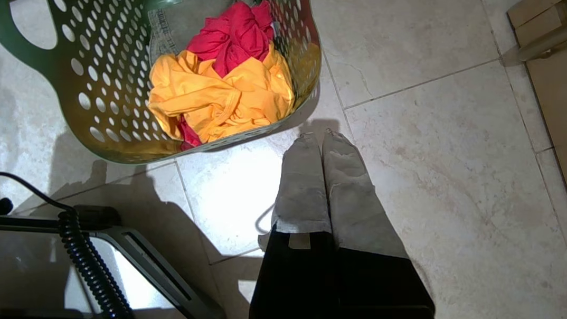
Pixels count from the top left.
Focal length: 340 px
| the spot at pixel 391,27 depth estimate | 670 millimeters |
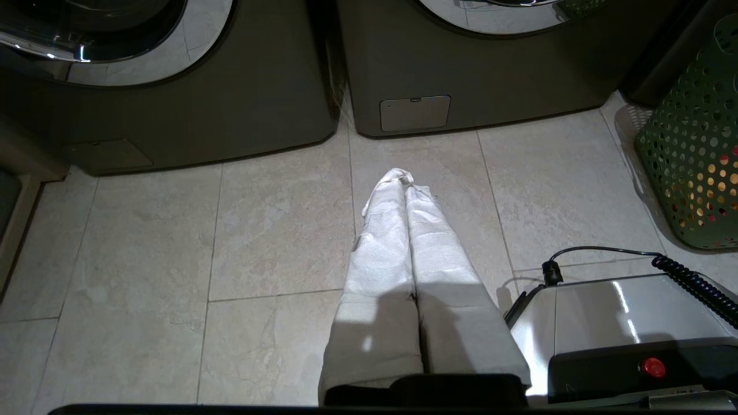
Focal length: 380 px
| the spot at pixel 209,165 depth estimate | 1010 millimeters |
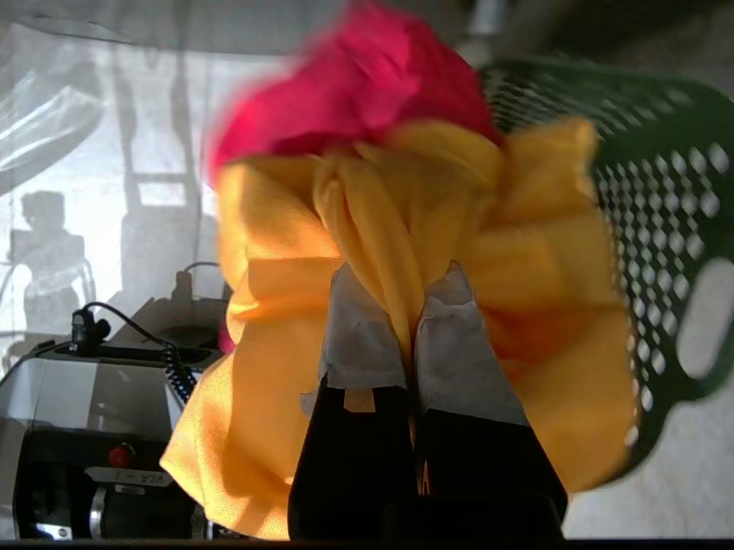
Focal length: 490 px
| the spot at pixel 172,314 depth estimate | 852 millimeters |
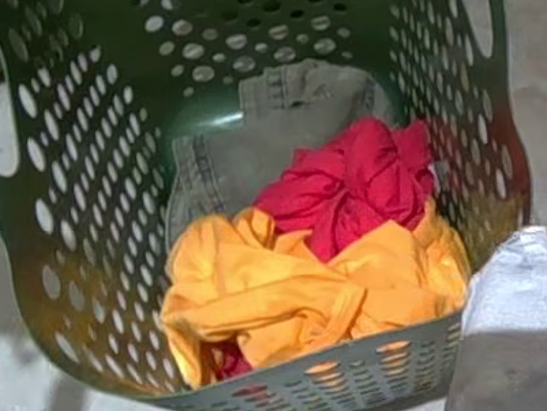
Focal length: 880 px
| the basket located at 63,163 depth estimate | 608 millimeters |
